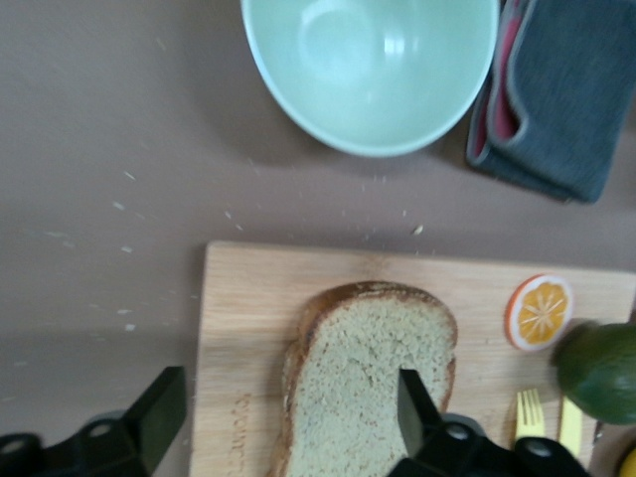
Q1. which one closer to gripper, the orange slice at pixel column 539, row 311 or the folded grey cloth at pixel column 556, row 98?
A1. orange slice

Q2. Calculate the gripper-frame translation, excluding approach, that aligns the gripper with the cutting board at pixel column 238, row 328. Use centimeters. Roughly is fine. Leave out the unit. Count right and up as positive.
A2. (-3, +0)

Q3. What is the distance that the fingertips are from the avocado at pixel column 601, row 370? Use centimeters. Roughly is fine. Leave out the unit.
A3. 21

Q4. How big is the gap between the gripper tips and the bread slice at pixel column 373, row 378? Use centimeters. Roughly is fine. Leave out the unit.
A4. 8

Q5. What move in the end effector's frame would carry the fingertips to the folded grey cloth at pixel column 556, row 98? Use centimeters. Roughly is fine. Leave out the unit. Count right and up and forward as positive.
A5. (+16, +14, +10)

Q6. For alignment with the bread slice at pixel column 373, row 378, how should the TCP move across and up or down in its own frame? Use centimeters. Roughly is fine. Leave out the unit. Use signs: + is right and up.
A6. (+4, -3)

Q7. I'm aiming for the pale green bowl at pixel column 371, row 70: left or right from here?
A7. right

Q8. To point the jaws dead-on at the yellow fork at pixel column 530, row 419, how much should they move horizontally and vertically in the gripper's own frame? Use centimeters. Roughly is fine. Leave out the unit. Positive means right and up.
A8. (+17, -9)

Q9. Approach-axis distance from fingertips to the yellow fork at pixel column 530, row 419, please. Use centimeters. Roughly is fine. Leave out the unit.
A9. 11

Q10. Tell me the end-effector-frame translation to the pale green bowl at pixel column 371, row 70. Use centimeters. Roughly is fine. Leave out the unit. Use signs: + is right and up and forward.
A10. (+4, +15, +6)

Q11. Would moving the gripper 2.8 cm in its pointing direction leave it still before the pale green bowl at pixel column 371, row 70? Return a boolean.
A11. True

